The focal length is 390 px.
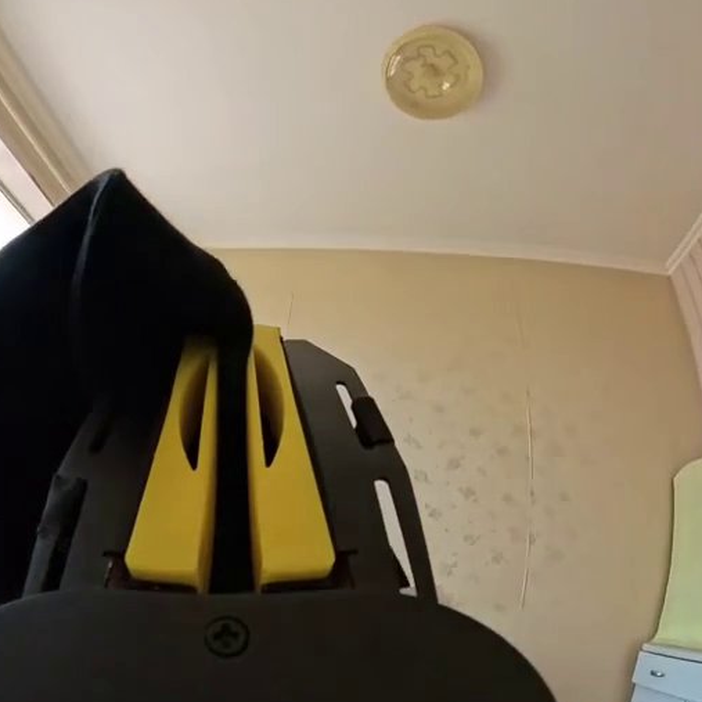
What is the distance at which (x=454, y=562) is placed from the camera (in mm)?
1730

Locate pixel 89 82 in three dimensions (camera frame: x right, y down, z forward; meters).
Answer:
(-1.234, -1.416, 1.379)

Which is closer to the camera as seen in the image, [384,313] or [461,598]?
[461,598]

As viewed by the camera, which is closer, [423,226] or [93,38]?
[93,38]

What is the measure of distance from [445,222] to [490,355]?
812 mm

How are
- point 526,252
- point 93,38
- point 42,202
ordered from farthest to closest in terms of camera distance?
point 526,252, point 42,202, point 93,38

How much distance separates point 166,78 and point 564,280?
260.7cm

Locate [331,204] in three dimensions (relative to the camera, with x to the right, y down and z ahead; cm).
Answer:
(-8.5, -86.5, 223.3)

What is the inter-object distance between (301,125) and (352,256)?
936 mm

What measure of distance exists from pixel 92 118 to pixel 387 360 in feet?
7.076

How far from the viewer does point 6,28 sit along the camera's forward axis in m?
0.960

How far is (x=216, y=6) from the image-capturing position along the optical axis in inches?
45.83

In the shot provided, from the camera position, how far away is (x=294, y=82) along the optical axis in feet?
5.045

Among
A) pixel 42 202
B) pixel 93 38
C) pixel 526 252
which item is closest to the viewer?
pixel 93 38

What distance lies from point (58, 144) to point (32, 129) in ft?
0.750

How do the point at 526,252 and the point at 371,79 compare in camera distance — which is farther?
the point at 526,252

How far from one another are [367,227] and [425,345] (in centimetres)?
80.8

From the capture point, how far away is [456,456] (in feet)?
6.386

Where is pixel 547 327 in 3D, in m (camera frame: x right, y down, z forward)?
(1.207, -0.129, 2.290)

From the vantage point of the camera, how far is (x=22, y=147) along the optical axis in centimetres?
138.6

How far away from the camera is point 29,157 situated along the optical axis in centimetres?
145.2

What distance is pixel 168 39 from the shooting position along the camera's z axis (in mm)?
1266

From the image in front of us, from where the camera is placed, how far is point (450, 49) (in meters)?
1.343
